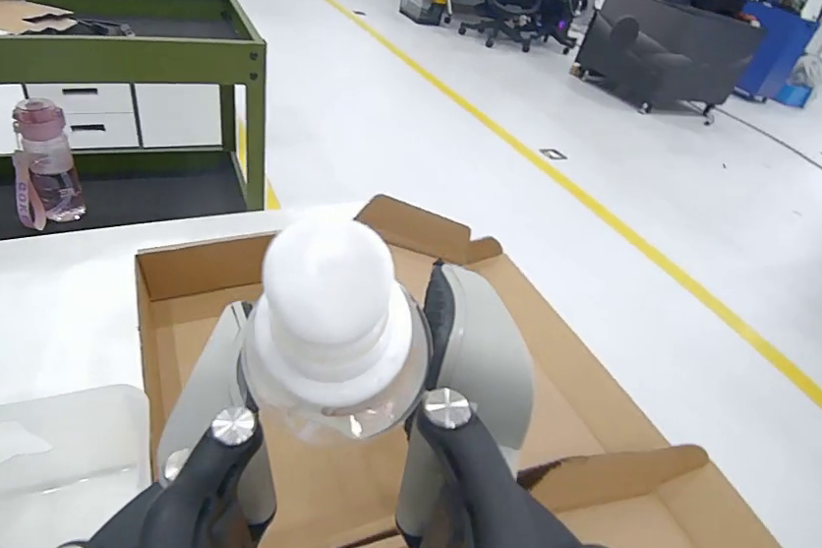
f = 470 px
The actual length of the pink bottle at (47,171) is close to 23 cm.
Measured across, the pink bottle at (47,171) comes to 10 cm.
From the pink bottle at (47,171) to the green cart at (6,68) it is 30 cm.
